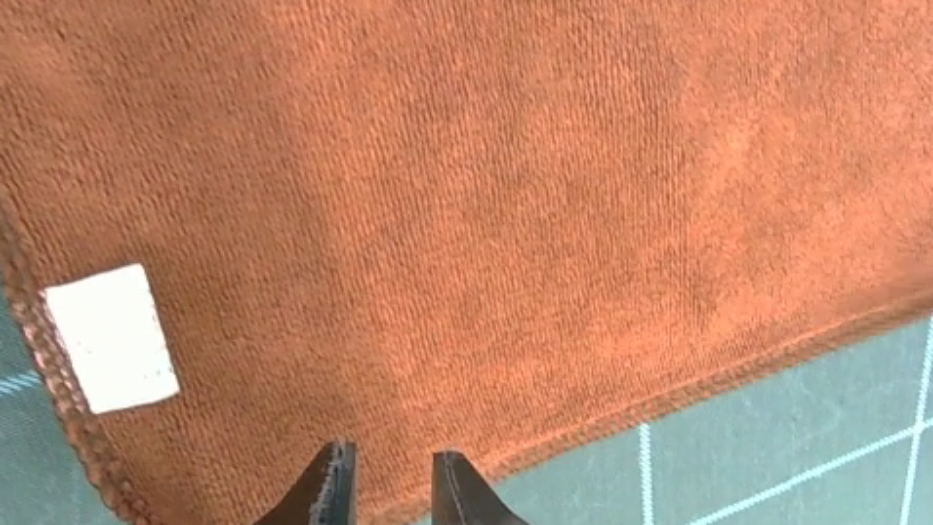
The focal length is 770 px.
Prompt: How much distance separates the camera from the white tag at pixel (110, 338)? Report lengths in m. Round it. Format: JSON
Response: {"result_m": 0.15}

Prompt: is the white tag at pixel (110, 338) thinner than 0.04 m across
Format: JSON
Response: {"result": true}

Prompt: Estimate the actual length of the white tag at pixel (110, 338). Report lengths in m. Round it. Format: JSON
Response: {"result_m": 0.03}

